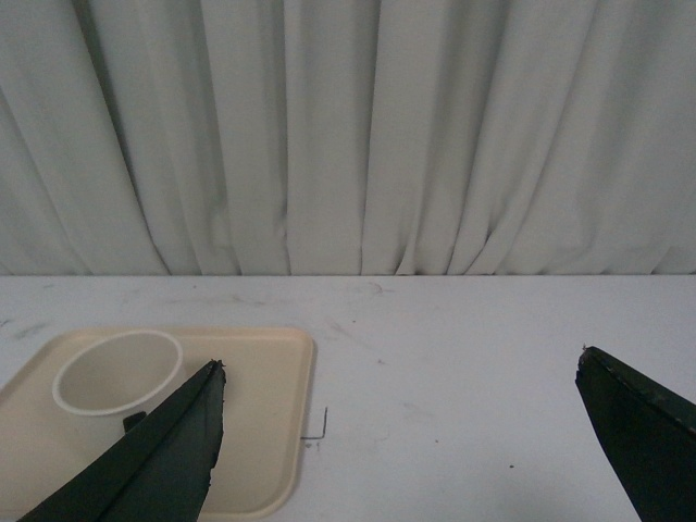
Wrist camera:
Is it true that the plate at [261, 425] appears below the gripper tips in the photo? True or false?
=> True.
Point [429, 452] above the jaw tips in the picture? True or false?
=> False.
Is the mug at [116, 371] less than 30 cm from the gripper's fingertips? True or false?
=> False
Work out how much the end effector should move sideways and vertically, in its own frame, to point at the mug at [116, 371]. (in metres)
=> Shift 0.220 m left and 0.209 m down.
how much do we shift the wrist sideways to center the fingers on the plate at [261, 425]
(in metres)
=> I'd say 0.090 m left.
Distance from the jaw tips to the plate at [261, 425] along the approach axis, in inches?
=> Approx. 7.8 in.
